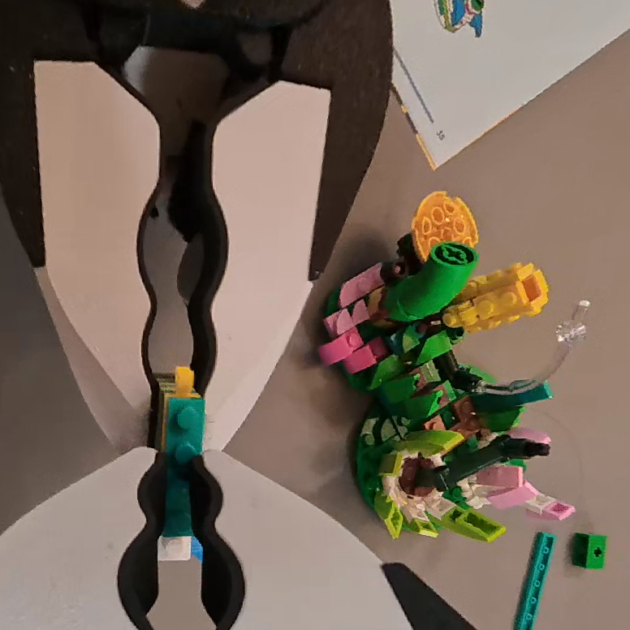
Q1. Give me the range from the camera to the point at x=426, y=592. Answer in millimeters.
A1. 88mm

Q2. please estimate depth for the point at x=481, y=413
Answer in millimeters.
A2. 286mm

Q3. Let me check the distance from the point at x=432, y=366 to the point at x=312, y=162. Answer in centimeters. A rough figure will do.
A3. 13cm

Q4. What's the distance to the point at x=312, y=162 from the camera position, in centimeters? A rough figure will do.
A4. 17cm

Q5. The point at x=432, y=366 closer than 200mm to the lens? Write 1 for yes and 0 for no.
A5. 0

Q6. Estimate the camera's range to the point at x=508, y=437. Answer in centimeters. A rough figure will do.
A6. 25cm

